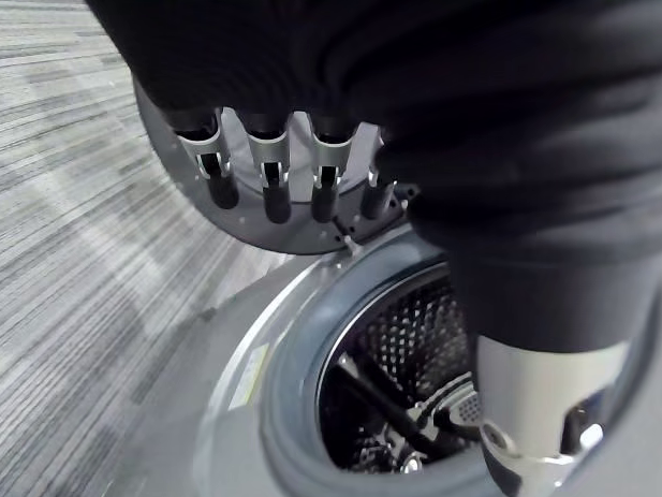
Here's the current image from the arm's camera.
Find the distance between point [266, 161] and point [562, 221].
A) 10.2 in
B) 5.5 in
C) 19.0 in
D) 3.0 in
B
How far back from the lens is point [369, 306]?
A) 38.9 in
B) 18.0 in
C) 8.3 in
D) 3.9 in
B
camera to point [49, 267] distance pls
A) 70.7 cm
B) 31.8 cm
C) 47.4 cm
C
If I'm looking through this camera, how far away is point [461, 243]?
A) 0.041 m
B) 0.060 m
B
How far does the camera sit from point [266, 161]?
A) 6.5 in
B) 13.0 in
A
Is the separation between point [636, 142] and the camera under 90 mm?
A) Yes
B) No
A
